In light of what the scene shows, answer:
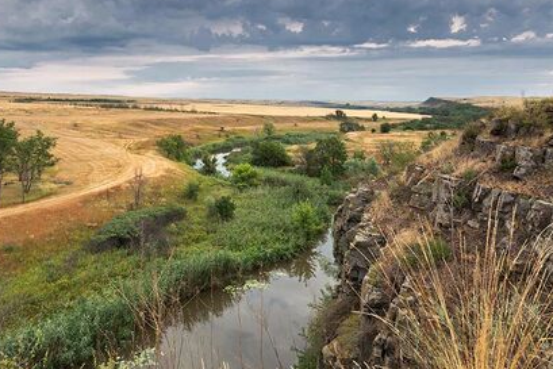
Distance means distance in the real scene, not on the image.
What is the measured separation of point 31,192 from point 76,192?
13.2 feet

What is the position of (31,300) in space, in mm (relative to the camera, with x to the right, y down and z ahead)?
(-11731, 5571, 22737)

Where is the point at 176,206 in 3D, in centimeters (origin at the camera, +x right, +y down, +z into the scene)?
(-851, 188, 4157)

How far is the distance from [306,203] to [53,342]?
82.9ft

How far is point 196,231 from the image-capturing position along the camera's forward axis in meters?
36.2

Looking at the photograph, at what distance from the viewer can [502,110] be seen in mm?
20550

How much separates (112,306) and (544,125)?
57.6 feet

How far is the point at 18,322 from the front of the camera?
20411mm

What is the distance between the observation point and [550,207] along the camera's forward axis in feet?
40.2

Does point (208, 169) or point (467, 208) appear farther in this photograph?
point (208, 169)

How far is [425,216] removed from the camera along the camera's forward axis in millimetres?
16333

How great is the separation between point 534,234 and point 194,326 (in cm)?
1534

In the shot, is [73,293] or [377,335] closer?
[377,335]

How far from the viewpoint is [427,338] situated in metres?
4.14

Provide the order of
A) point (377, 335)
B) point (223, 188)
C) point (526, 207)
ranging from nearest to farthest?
point (377, 335)
point (526, 207)
point (223, 188)

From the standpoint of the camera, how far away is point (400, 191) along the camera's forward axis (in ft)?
64.3

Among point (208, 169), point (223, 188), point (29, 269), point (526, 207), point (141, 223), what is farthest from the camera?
point (208, 169)

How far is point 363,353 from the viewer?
36.5 feet

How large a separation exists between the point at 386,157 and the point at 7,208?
30.2m

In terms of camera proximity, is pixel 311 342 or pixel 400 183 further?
pixel 400 183

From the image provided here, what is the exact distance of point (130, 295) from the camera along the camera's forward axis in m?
21.1

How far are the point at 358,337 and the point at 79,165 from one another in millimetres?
55438

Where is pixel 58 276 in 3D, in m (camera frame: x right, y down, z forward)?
(-11.97, 5.06, 26.28)
